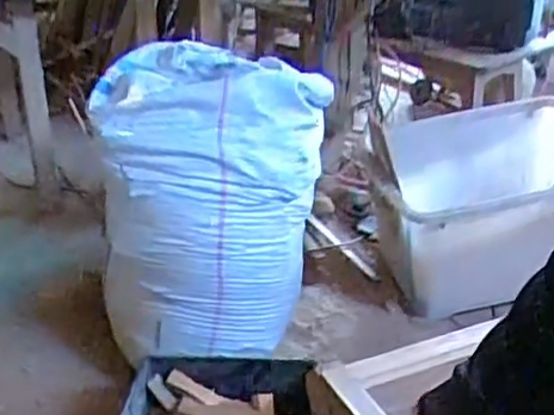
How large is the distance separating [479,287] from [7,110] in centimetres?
184.6

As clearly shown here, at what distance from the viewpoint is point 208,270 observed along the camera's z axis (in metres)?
1.457

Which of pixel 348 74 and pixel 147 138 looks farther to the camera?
pixel 348 74

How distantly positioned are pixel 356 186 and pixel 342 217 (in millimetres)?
136

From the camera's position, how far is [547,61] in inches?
100.65

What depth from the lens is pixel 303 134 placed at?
56.83 inches

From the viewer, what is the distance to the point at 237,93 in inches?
53.29

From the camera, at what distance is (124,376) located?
1675 millimetres

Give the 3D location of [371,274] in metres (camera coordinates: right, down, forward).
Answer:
(0.262, 0.186, 2.002)

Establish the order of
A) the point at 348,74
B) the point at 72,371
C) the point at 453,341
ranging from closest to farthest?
1. the point at 453,341
2. the point at 72,371
3. the point at 348,74

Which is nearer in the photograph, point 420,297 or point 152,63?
point 152,63

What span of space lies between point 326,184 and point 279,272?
0.593m

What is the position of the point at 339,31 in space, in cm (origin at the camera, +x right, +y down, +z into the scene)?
(14.8, -41.7, 171.8)

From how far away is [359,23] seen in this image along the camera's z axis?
5.727ft

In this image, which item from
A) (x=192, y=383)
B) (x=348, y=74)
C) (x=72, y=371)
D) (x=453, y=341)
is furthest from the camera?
(x=348, y=74)

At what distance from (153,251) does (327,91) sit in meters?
0.498

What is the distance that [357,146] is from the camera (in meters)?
2.256

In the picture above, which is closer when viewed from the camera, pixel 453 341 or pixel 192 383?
pixel 453 341

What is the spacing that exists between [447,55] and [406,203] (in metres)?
1.170

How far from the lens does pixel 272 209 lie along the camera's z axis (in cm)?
143.8

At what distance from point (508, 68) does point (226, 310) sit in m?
1.087

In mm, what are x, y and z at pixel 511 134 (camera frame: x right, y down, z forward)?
(612, -192, 1900)

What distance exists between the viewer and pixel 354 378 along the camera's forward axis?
50.21 inches
